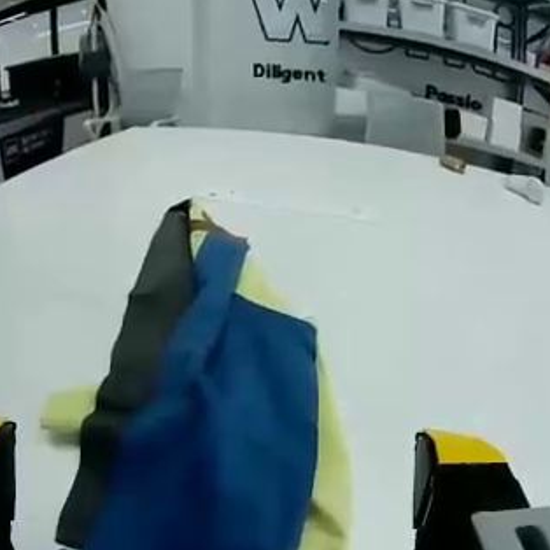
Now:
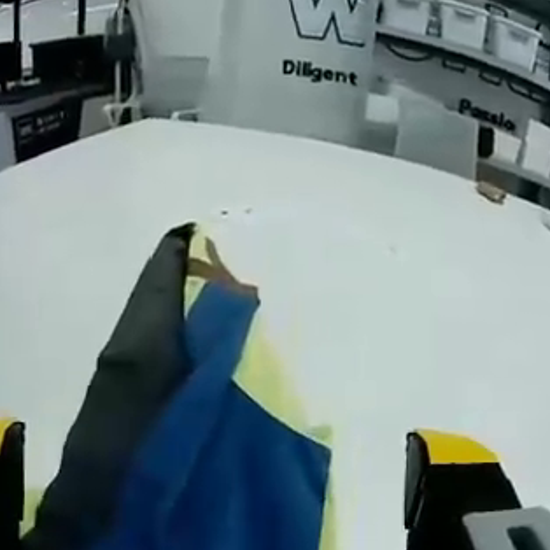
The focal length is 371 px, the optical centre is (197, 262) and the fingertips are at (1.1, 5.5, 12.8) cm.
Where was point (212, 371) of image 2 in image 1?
[219, 288]
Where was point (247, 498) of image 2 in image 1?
[257, 361]
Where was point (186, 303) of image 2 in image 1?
[193, 249]
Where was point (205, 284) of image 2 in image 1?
[207, 235]
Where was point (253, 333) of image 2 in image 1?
[247, 264]
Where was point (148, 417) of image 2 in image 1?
[172, 325]
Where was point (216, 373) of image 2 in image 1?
[222, 289]
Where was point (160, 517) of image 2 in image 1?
[191, 373]
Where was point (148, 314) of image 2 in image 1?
[162, 265]
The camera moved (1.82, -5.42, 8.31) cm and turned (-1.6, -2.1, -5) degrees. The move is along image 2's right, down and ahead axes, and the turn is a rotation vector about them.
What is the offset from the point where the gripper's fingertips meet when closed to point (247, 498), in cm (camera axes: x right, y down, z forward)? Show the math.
Match in image 1: (257, 361)
Lens distortion: too large to triangulate
Estimated depth ~ 16.0 cm
Right of the camera ~ 2.5 cm
Down from the camera ~ 12.0 cm
Offset = (right, down, depth) - fingertips = (2.5, 12.0, 16.0) - (1.1, 5.5, 12.8) = (1.4, 6.5, 3.2) cm
Would the fingertips close on that exact spot? no
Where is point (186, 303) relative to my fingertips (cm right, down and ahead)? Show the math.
Match in image 1: (193, 249)
Lens distortion: small
Corrected for the turn = (193, 249) rotated by (1.6, 2.1, 5) degrees = (208, 239)
Shift in y = 239 - 303 = -64 px
Pixels from centre = 239 - 262 = -23 px
Depth = (focal length * move down - pixels from centre * move ahead) / shift = (371 * (-5.42) - (-23) * 8.31) / (-64) = (-2010.82 - (-191.13)) / (-64) = -1819.69 / (-64) = 28.4 cm
Right of the camera = (x - centre x) * depth / focal length = (186 - 197) * 28.4 / 371 = -0.8 cm
Down from the camera = (y - centre y) * depth / focal length = (303 - 262) * 28.4 / 371 = 3.1 cm
Offset = (right, down, depth) - fingertips = (-0.8, 3.1, 28.4) - (1.1, 5.5, 12.8) = (-1.9, -2.4, 15.6) cm
Would the fingertips close on that exact spot? no
